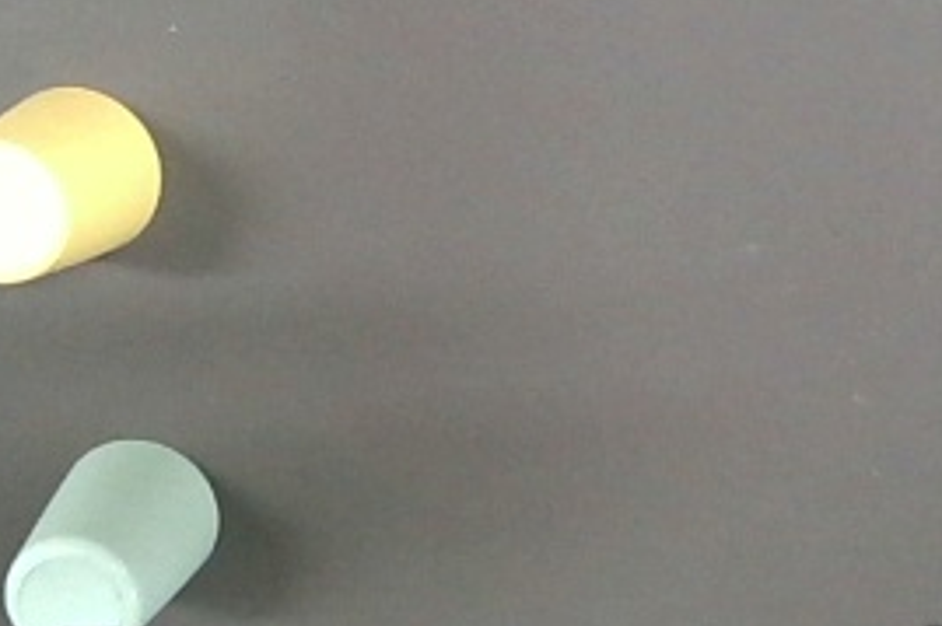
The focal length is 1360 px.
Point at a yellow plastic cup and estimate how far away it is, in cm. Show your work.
Pixel: (54, 187)
Edge pixels: (4, 118), (78, 265)
Span in pixels = √((78 − 4)² + (265 − 118)²) = 165 px
Actual span ≈ 6.5 cm
Depth = focal length × actual span / span in pixels = 1360 × 6.5 / 165 = 53.6 cm
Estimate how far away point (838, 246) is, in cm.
60.5
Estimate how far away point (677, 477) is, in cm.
63.0
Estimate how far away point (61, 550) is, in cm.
54.7
